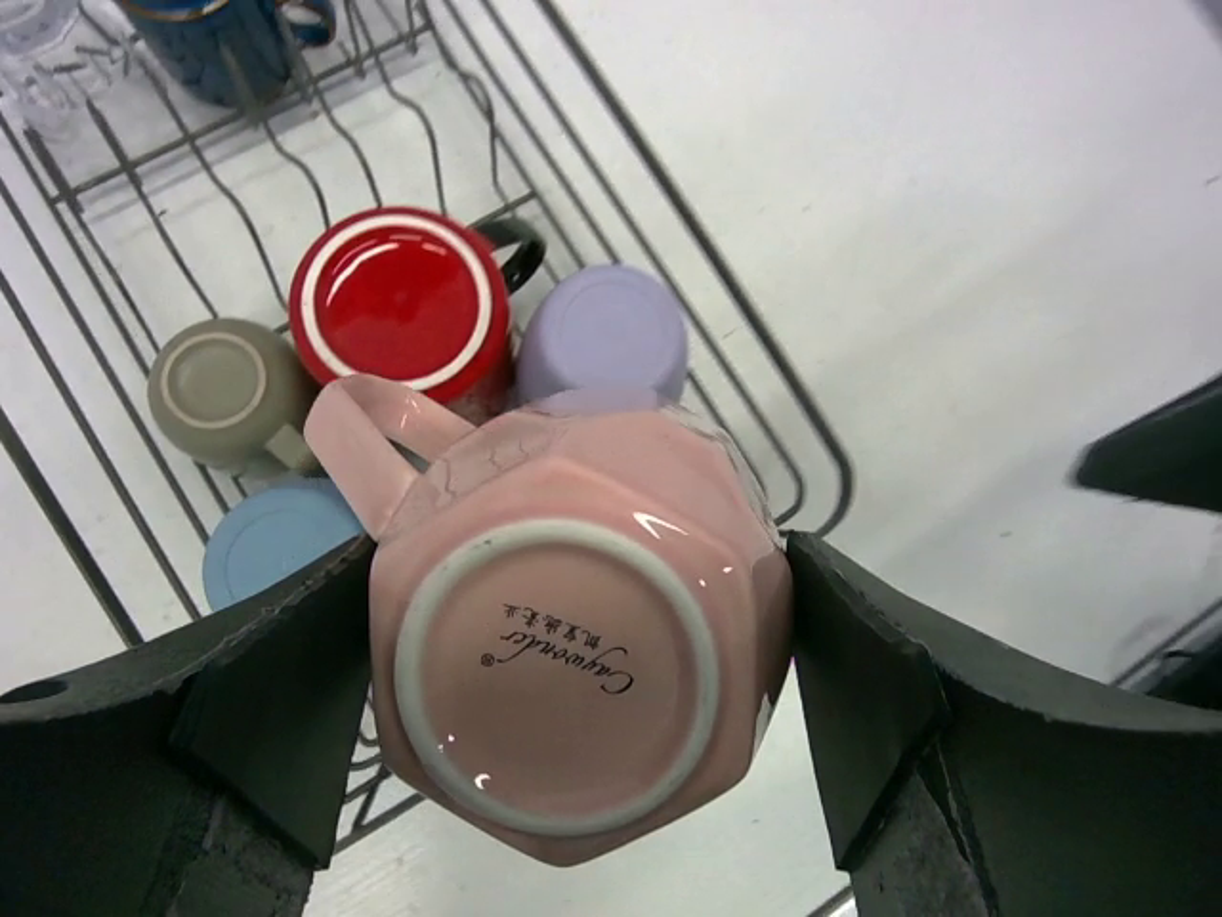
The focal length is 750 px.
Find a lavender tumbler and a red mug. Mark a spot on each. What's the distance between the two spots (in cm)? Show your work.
Lavender tumbler: pixel (608, 329), depth ≈ 26.4 cm
Red mug: pixel (401, 291), depth ≈ 28.1 cm
Difference across the image ≈ 8.0 cm
Depth difference = 28.1 - 26.4 = 1.7 cm
Straight-line distance = √(difference across the image² + depth difference²) = √(8.0² + 1.7²) = 8.2 cm
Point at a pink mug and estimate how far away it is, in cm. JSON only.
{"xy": [579, 581], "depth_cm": 9.9}
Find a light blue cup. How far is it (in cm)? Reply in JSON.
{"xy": [294, 520], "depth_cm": 24.2}
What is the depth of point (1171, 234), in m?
0.46
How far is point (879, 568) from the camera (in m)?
0.40
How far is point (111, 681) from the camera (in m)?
0.08
